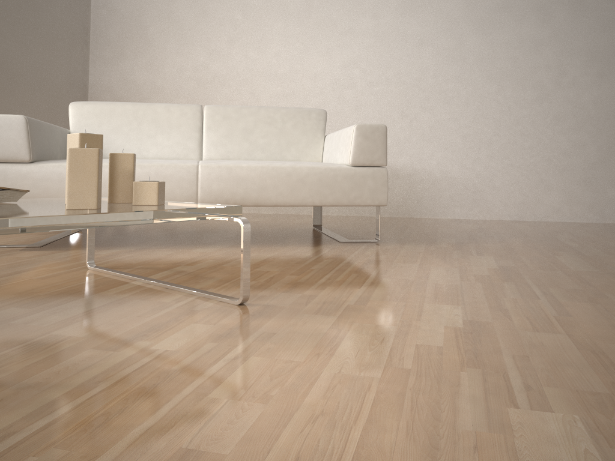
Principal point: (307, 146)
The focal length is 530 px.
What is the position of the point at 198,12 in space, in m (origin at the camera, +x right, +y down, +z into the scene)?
(-0.99, -1.21, 4.77)

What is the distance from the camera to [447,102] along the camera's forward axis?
4.16 meters

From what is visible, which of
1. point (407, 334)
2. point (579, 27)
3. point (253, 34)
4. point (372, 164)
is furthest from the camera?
point (253, 34)

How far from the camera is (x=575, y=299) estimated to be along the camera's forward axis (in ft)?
4.65

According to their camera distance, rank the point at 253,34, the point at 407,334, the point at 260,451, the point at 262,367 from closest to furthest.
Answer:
1. the point at 260,451
2. the point at 262,367
3. the point at 407,334
4. the point at 253,34

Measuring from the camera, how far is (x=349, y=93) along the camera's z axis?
14.3ft

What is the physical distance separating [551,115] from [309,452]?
12.6ft

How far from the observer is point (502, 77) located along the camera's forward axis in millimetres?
4060

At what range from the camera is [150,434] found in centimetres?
67

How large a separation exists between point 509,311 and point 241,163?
55.5 inches

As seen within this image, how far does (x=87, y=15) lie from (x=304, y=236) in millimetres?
3496

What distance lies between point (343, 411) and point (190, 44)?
439 centimetres

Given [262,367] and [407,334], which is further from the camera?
[407,334]

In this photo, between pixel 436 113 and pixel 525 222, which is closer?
pixel 525 222

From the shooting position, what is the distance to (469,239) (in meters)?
2.77

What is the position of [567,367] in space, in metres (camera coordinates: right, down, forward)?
(0.45, 0.38, 0.92)

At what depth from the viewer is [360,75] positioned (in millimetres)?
4353

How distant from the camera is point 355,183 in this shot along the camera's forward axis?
2.46 meters

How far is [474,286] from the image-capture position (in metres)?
1.58

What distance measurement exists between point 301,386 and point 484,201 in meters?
3.50

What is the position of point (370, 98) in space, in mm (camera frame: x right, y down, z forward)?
(515, -392, 4319)

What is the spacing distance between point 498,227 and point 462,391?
2.83 meters

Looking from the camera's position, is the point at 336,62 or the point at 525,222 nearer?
the point at 525,222
